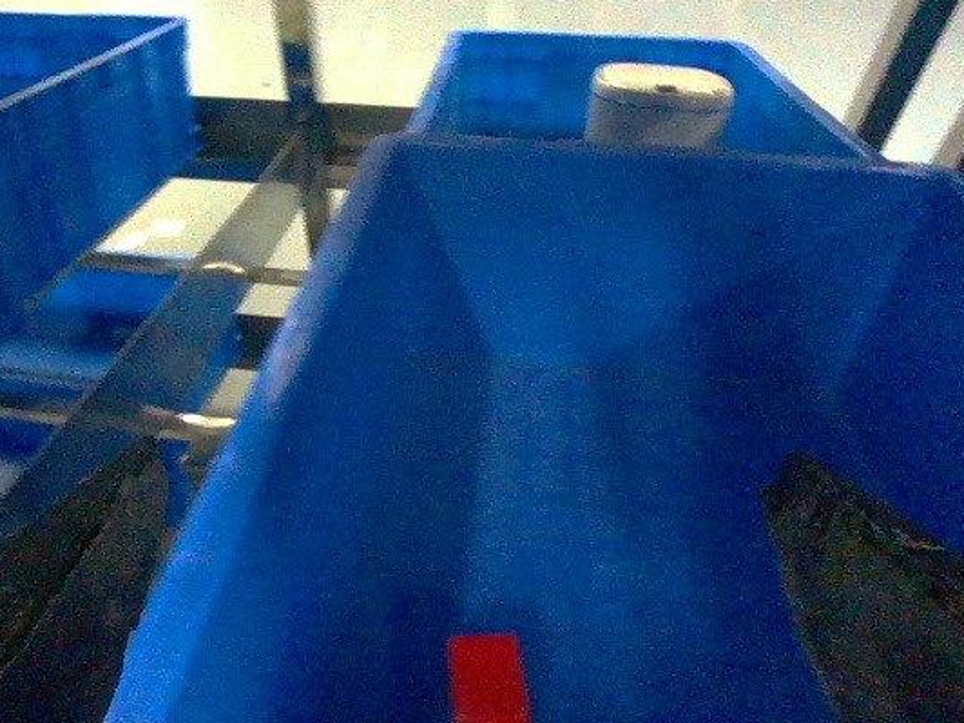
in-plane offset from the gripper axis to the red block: 1 inch right, 9 inches down.
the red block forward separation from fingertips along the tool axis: 4 inches.
